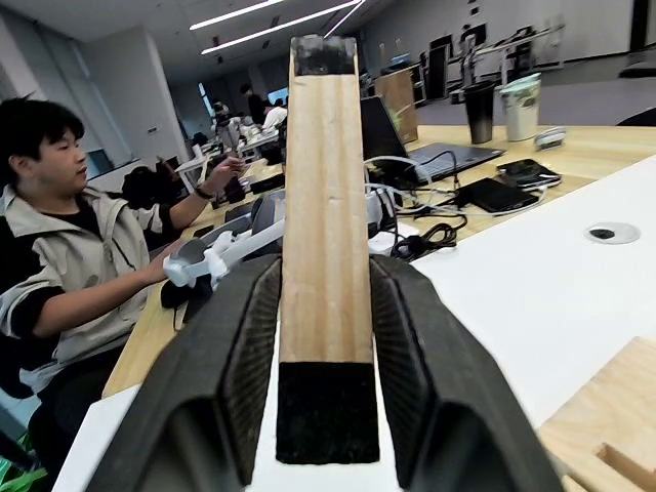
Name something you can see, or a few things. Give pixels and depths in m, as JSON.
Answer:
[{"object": "leg", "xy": [325, 205], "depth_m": 0.103}]

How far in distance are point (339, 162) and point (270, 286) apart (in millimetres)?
53

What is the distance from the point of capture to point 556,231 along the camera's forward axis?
0.465 m

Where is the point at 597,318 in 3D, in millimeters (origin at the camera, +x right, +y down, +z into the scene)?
(278, 66, 318)

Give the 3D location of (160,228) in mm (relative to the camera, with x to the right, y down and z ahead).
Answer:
(-612, -96, 1153)

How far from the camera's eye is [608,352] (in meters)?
0.285

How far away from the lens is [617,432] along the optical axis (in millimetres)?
207

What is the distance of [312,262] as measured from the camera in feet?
0.309

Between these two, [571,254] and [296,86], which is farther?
[571,254]

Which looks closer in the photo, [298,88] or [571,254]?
[298,88]

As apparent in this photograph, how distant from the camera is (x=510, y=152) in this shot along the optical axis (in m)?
0.835

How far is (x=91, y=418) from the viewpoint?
0.418 meters

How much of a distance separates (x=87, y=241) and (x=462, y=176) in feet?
3.477

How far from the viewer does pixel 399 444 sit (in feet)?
0.207

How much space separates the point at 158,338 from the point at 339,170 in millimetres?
581

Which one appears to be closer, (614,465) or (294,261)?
(294,261)

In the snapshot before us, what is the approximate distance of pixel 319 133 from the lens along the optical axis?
0.367 ft

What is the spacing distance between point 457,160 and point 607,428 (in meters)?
0.798
